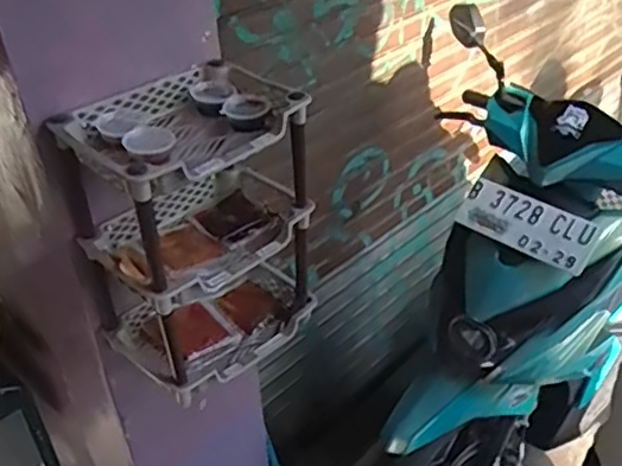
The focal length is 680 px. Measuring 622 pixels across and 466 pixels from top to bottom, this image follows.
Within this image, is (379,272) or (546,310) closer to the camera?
(546,310)

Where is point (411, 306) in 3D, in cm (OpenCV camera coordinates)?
(29.0, 21.3, 196.2)

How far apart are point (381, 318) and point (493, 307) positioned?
682 mm

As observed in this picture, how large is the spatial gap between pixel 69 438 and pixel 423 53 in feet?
4.096

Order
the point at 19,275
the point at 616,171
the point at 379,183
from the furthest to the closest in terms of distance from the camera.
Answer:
the point at 379,183
the point at 19,275
the point at 616,171

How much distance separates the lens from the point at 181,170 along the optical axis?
67.5cm

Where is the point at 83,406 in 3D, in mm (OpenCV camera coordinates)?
(-529, 404, 1588)

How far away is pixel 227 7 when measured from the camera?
107.6cm

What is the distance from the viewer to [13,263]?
4.710ft

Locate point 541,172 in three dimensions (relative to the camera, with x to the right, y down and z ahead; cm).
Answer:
(41.5, -10.9, 121.7)

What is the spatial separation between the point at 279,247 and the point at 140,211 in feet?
0.672

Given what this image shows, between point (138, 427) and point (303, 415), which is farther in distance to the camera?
point (303, 415)

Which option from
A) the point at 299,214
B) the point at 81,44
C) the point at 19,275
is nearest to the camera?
the point at 81,44

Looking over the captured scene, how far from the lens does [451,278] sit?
1.291 meters

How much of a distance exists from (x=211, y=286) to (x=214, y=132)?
7.62 inches

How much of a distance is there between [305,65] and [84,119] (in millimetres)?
586

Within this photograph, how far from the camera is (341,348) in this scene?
178.8cm

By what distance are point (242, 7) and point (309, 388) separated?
99.8cm

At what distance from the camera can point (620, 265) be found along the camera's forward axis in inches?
47.58

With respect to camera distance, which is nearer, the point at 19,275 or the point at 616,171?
the point at 616,171

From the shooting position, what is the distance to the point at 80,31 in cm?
73.8

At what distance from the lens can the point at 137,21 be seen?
0.790 m

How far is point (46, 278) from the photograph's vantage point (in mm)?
1381
